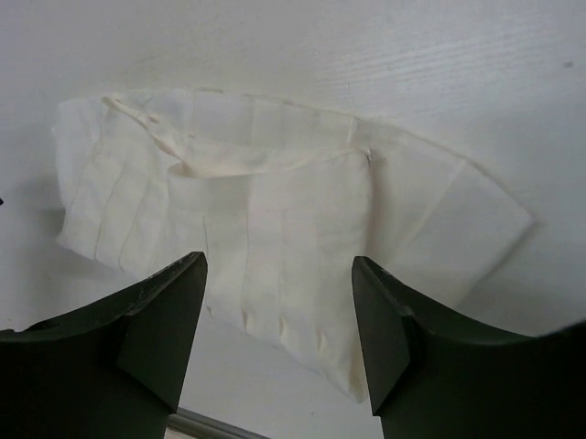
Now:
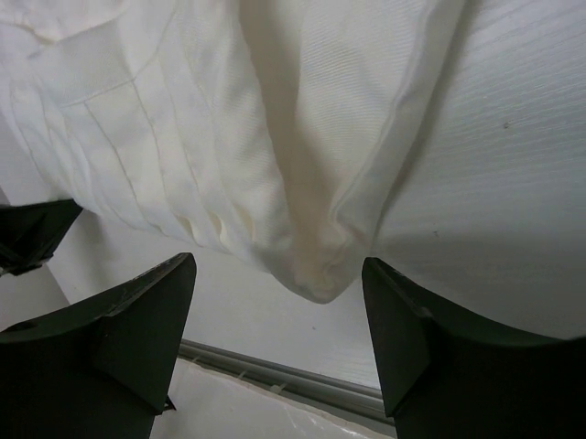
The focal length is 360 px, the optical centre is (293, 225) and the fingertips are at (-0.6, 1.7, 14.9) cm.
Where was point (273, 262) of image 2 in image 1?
[332, 373]
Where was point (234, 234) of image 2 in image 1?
[297, 339]
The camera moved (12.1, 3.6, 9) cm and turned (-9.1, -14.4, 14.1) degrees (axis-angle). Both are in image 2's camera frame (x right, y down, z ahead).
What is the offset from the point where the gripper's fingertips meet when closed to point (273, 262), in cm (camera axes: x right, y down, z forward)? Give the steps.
In image 1: (332, 373)
Lens distortion: small
Without the rotation = (332, 373) rotated by (9.1, 14.4, -14.1) degrees = (453, 293)
Parallax in x = 453 - 273 = 180 px
Pixels from centre = 453 - 293 = 160 px
Depth = (focal length × move right - pixels from centre × move ahead) / parallax = (360 × 12.1 - 160 × 9) / 180 = (4356 - 1440) / 180 = 2916 / 180 = 16.2 cm
Right of the camera = (x - centre x) × depth / focal length = (273 - 293) × 16.2 / 360 = -0.9 cm
Down from the camera = (y - centre y) × depth / focal length = (262 - 225) × 16.2 / 360 = 1.7 cm
Offset = (right, down, depth) - fingertips = (-0.9, 1.7, 16.2) - (-0.6, 1.7, 14.9) = (-0.3, 0.0, 1.3) cm
If I closed now, would that point be between the fingertips? maybe
